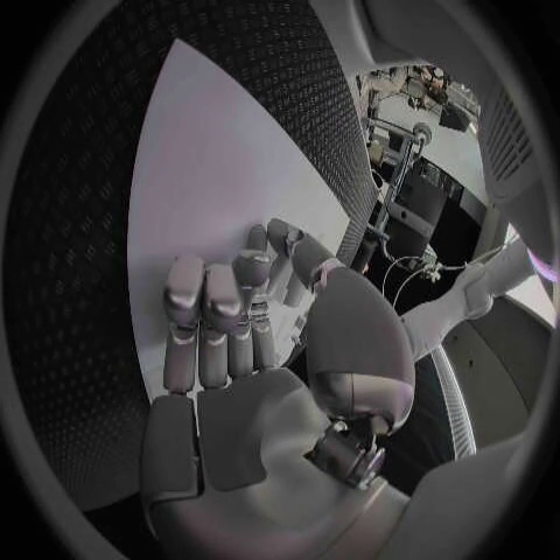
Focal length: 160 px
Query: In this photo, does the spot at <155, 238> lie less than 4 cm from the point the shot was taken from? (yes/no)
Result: No
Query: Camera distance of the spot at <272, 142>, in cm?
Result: 10.0 cm
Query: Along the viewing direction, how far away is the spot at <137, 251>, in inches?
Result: 2.5 in
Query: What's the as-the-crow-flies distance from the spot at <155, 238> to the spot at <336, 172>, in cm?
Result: 23.2 cm
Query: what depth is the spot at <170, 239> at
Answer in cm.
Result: 7.8 cm
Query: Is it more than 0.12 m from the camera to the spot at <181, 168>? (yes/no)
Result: No
